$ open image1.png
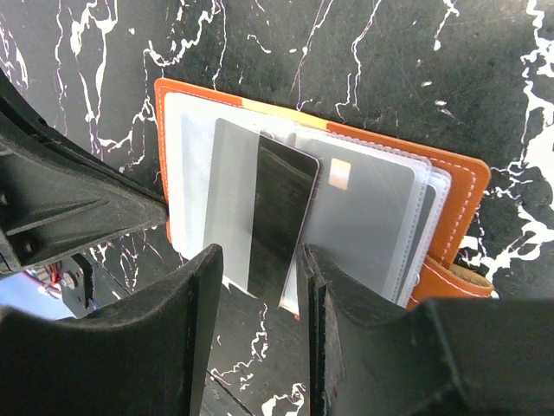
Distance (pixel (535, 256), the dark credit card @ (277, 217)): 9.7 cm
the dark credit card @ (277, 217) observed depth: 15.4 cm
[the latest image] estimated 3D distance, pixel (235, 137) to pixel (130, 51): 8.9 cm
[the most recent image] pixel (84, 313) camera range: 37.3 cm
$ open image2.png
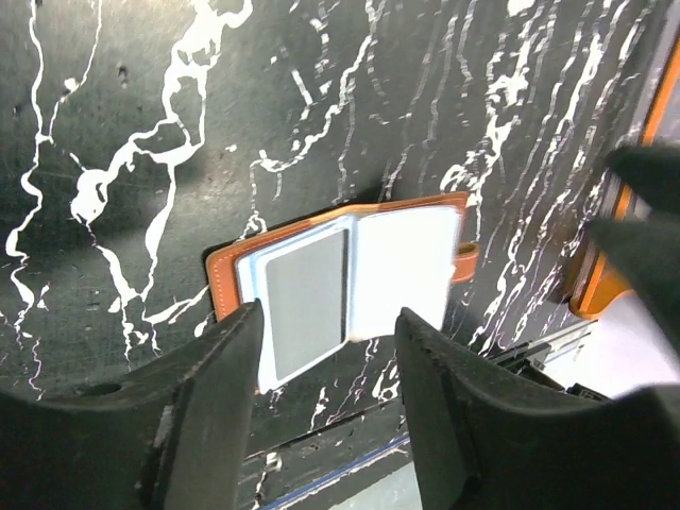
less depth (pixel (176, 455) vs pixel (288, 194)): Pixel (176, 455)
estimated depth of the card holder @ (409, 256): 24.3 cm
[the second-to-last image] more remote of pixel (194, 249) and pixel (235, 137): Pixel (194, 249)
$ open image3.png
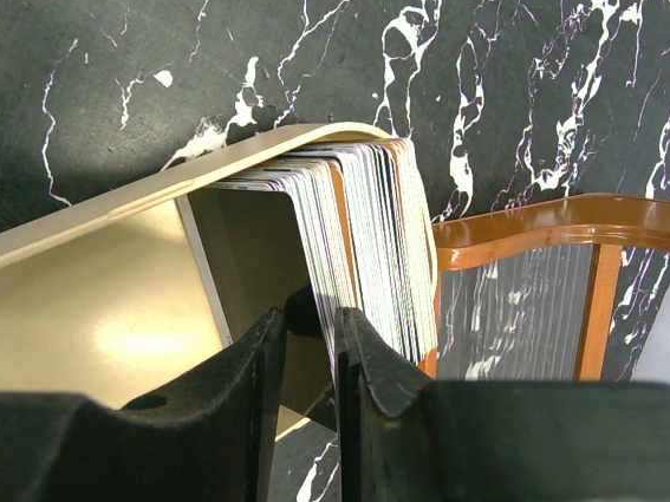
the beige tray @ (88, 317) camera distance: 16.2 cm
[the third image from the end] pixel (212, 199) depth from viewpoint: 17.5 cm
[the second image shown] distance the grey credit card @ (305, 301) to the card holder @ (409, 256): 6.6 cm
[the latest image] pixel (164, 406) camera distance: 7.0 cm
